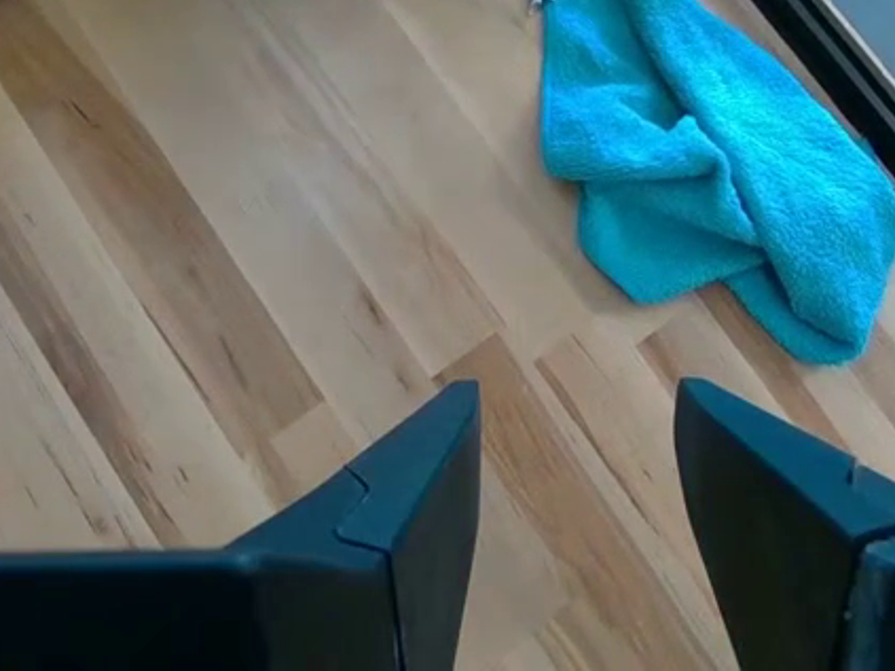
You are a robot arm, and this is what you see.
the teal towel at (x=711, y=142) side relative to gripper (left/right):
Right.
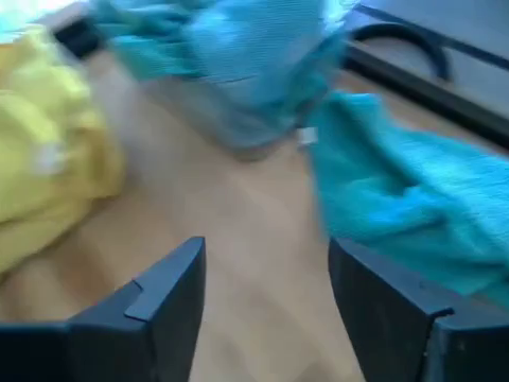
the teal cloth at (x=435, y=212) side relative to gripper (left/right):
Right.
